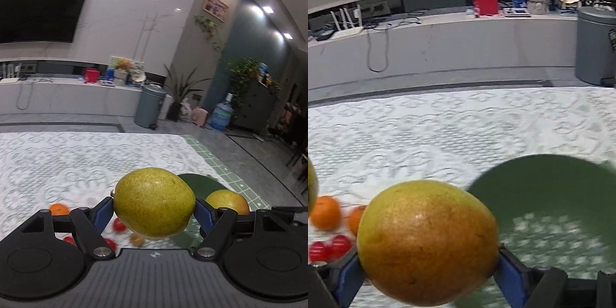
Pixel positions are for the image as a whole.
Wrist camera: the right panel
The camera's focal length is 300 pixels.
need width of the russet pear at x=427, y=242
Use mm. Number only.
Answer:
61
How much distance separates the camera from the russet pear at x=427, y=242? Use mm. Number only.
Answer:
111
